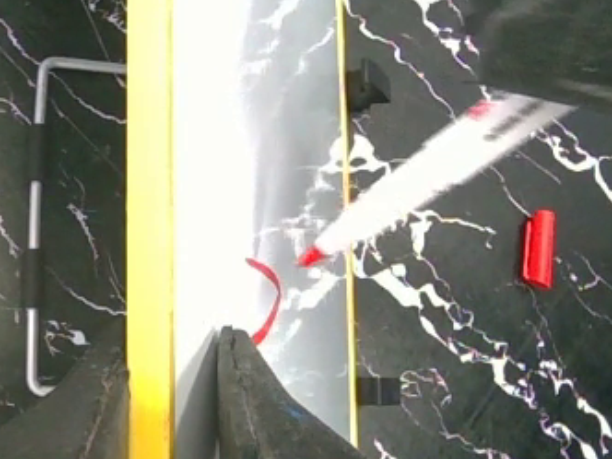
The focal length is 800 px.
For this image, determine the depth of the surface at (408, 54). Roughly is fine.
44 centimetres
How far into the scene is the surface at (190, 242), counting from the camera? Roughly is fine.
13 centimetres
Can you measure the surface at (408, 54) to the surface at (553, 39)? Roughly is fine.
32 centimetres
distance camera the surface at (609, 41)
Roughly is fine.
13 centimetres
